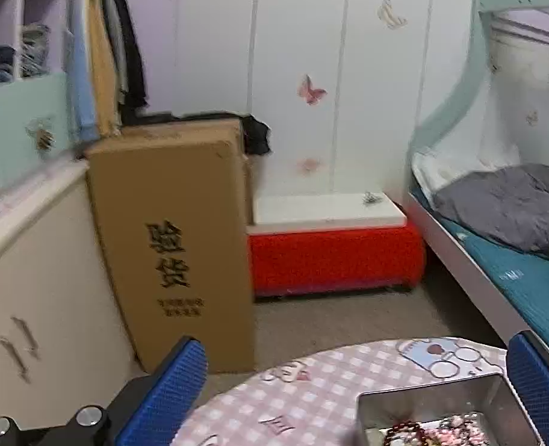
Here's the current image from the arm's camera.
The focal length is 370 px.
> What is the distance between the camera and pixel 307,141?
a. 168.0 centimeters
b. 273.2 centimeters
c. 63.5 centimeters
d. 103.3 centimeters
a. 168.0 centimeters
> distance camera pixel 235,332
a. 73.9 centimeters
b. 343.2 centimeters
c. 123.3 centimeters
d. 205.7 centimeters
c. 123.3 centimeters
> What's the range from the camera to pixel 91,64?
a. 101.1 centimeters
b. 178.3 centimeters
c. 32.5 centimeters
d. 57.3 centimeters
a. 101.1 centimeters
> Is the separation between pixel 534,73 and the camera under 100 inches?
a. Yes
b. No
a. Yes
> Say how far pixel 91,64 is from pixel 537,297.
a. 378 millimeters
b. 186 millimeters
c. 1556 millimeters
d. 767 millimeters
c. 1556 millimeters
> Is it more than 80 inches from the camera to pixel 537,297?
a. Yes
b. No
b. No
